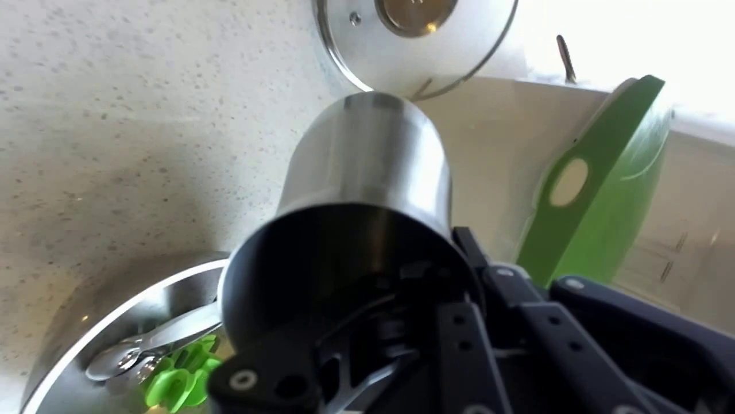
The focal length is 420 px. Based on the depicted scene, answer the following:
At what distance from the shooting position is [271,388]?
0.083 metres

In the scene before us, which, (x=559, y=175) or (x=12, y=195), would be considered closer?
(x=12, y=195)

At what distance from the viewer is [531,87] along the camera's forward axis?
1.333 ft

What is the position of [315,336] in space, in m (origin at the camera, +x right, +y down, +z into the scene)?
(-0.013, 0.029, 0.097)

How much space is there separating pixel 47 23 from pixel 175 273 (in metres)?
0.136

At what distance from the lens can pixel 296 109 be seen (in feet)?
1.115

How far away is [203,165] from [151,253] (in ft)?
0.233

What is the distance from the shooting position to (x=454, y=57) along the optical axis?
15.54 inches

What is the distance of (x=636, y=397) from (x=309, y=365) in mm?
61

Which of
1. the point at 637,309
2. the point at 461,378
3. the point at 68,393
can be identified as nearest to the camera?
the point at 461,378

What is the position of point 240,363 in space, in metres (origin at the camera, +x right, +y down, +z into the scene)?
(-0.027, 0.033, 0.089)

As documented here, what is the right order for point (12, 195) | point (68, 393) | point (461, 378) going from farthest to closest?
point (68, 393)
point (12, 195)
point (461, 378)

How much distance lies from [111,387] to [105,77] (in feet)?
0.681

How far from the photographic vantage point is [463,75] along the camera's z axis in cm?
39.6

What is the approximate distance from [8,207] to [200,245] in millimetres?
120

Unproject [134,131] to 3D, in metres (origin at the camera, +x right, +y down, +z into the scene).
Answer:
(-0.142, -0.046, 0.254)

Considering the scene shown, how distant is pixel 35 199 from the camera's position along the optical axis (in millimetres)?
229

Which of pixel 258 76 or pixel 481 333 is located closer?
pixel 481 333

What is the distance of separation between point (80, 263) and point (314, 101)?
20.2 centimetres

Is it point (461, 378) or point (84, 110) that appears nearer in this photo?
point (461, 378)

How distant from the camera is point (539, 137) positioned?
0.355m

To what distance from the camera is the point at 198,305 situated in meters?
0.335

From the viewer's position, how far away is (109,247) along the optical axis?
0.888 feet
